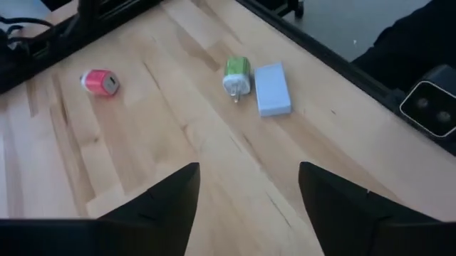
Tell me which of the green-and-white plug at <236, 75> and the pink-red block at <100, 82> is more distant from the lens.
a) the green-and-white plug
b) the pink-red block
b)
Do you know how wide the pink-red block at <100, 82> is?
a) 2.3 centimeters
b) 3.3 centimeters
b)
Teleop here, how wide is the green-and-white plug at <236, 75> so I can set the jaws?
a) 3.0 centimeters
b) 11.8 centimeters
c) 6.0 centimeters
a)
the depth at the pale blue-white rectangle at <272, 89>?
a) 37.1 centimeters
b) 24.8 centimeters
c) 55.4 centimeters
b)
